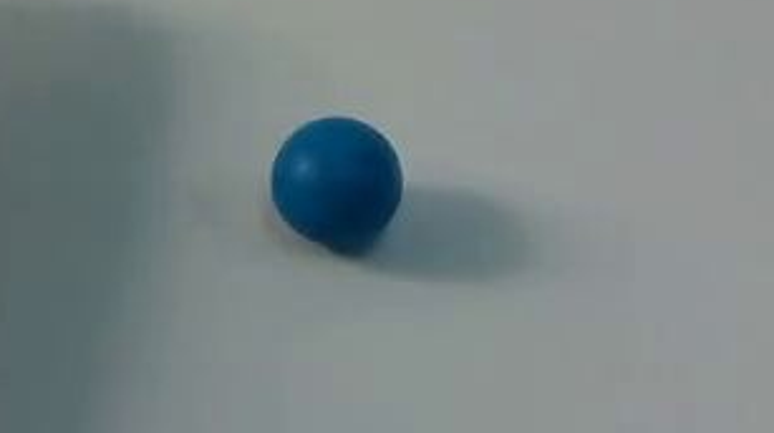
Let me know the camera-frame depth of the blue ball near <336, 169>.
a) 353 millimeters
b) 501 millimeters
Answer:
b)
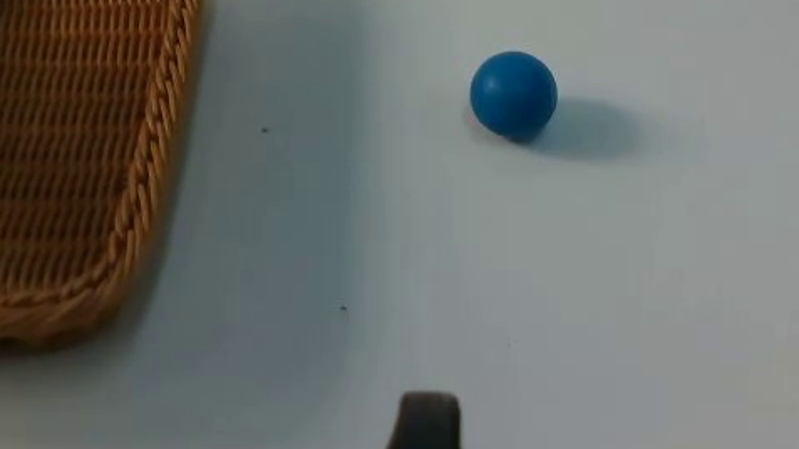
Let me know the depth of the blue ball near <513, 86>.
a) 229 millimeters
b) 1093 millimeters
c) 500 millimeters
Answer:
c)
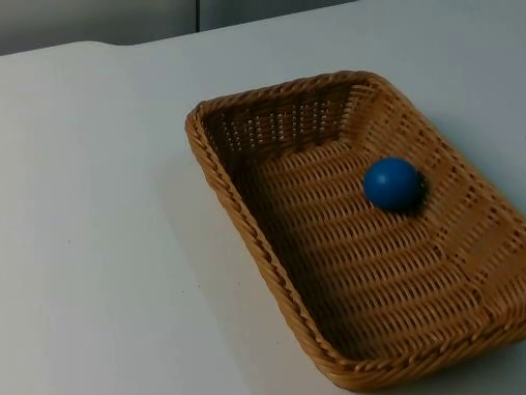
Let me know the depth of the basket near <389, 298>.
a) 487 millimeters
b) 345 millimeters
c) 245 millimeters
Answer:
a)
